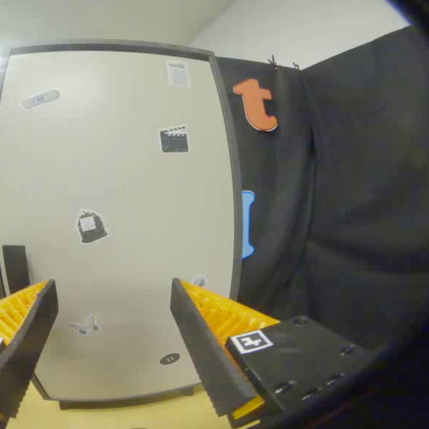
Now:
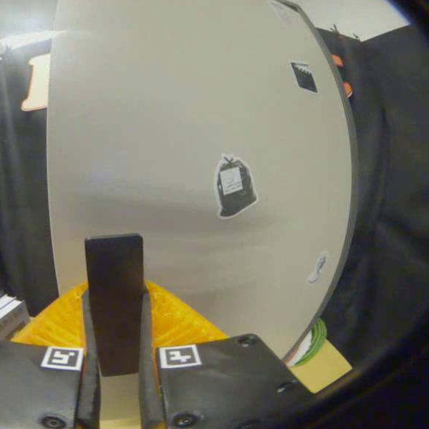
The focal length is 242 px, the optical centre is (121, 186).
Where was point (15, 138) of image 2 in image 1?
out of view
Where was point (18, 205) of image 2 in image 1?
out of view
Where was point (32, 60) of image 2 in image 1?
out of view
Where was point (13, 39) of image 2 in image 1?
out of view
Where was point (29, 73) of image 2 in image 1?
out of view
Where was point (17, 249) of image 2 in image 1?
out of view
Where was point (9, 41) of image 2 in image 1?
out of view
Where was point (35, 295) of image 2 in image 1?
out of view
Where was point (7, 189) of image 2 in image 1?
out of view
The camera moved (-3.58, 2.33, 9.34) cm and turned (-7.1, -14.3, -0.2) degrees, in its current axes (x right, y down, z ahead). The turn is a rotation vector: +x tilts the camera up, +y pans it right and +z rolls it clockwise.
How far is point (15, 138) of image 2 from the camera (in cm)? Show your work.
Match in image 1: out of view, so can't triangulate
Estimated depth ≈ 82.5 cm
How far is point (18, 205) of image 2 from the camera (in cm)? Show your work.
Match in image 1: out of view, so can't triangulate
Estimated depth ≈ 80.8 cm
